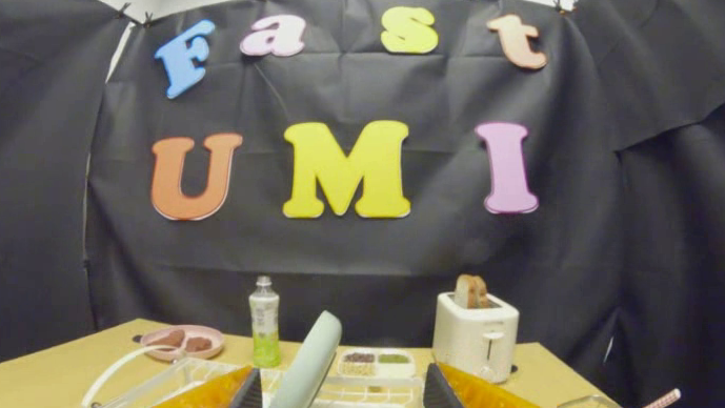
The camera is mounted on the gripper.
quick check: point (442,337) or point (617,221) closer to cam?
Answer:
point (442,337)
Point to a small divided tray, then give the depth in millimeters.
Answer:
(377,363), 636mm
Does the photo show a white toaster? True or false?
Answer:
true
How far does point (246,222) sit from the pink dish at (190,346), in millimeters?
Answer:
around 416mm
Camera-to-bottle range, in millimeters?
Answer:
around 620mm
